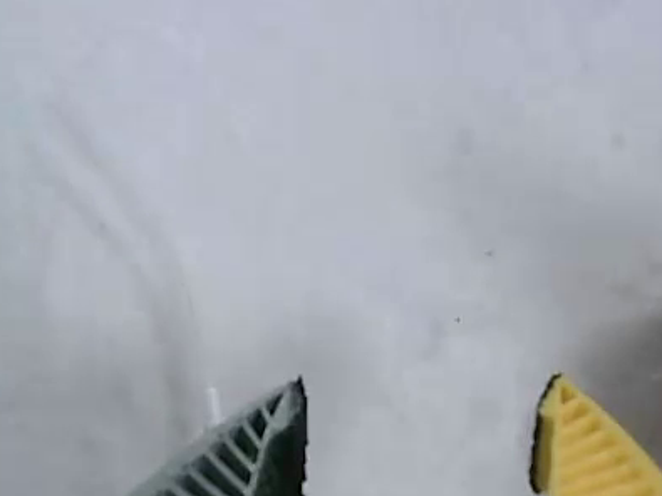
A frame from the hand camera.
Along the camera's viewing axis, the spot at pixel (661, 210) is 21.0 cm out.
For the spot at pixel (389, 129) versus the spot at pixel (46, 451), the deeper object is the spot at pixel (389, 129).
Of the spot at pixel (195, 14) and the spot at pixel (535, 299), the one sitting further away is the spot at pixel (195, 14).
The spot at pixel (275, 57) is at a depth of 24.1 cm.
The spot at pixel (139, 156) appears at a camera distance of 22.8 cm.
